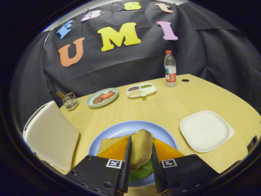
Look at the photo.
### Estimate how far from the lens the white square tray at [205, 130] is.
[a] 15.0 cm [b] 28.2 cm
[a] 15.0 cm

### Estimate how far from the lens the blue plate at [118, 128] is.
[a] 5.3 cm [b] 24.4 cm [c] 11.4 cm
[b] 24.4 cm

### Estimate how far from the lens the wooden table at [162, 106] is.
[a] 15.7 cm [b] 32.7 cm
[b] 32.7 cm

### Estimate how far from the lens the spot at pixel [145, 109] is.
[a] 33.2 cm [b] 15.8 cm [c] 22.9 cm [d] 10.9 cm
[a] 33.2 cm

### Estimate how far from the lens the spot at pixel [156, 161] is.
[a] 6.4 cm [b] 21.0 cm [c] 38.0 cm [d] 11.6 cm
[a] 6.4 cm

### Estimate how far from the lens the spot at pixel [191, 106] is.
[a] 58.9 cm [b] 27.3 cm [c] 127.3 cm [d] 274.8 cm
[b] 27.3 cm

